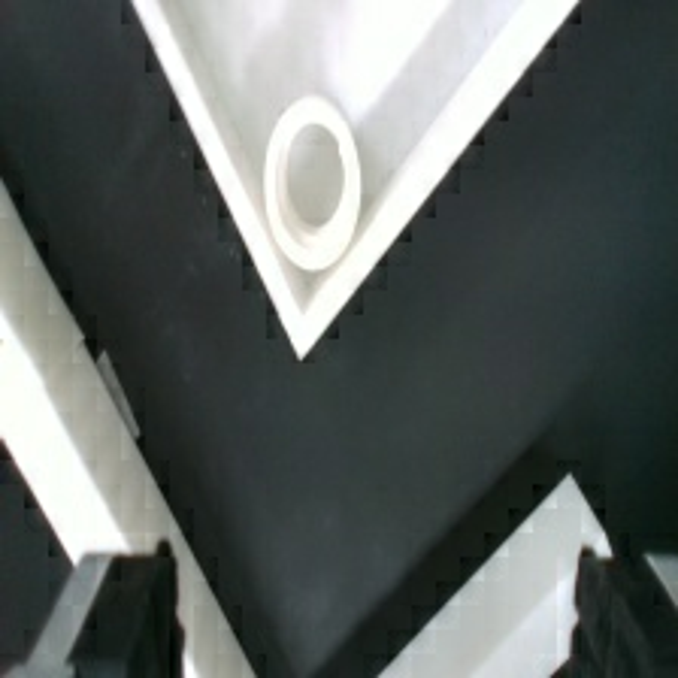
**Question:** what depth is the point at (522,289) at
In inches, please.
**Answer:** 7.9 in

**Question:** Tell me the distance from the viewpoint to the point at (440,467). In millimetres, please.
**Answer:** 213 mm

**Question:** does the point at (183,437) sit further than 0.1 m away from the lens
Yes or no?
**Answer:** Yes

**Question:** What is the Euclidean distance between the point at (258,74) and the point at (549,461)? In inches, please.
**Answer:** 6.1 in

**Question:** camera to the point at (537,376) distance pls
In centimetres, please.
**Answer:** 20.7 cm

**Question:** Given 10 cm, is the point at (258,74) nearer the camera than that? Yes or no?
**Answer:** No

